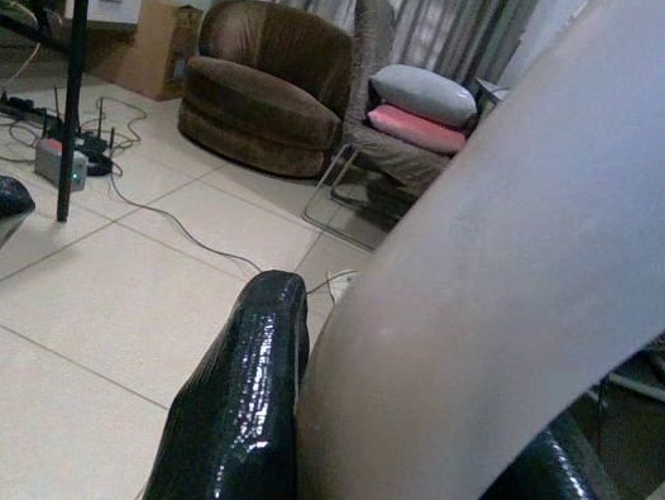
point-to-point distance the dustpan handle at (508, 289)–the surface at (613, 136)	1.9cm
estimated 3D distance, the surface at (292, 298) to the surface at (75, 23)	122.4cm
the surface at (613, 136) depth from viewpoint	5.6cm
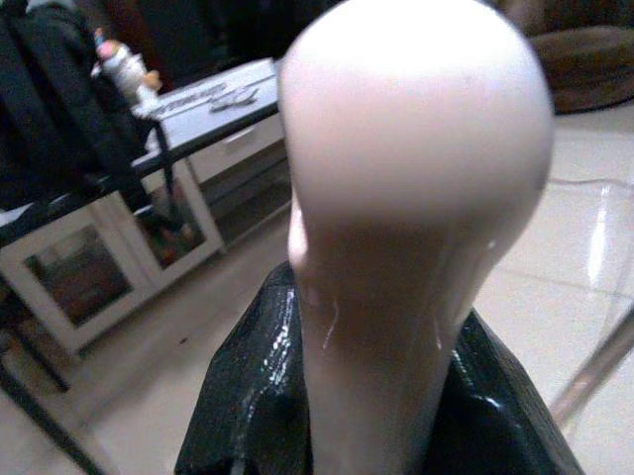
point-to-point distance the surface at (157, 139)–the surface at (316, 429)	77.4cm
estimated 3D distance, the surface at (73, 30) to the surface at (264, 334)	74.7cm
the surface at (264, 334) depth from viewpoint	6.2cm
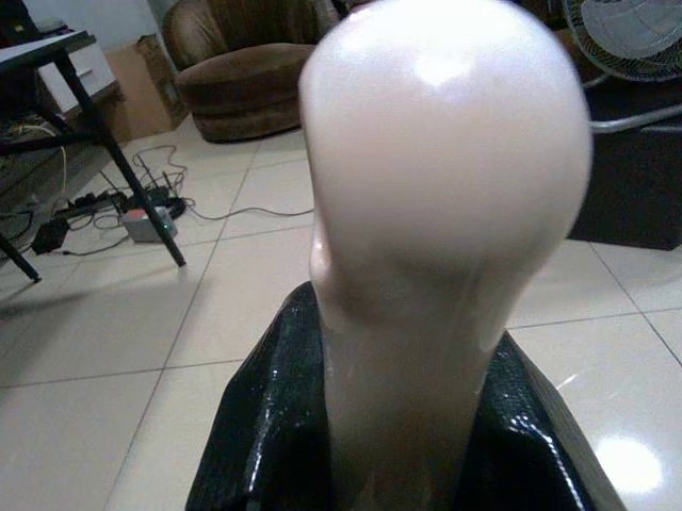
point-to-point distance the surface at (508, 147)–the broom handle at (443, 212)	1.1cm
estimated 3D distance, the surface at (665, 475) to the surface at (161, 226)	119.1cm
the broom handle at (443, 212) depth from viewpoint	5.9cm
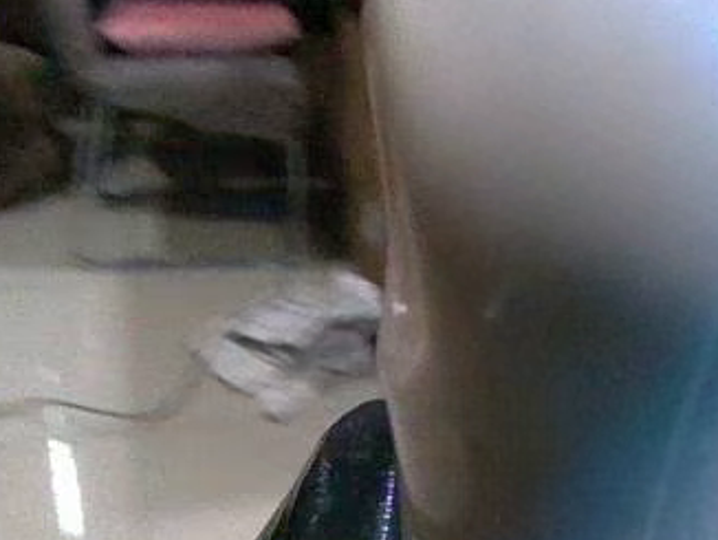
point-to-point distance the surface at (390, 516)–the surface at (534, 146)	2.8cm
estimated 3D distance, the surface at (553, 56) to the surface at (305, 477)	4.1cm
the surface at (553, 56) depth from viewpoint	5.2cm
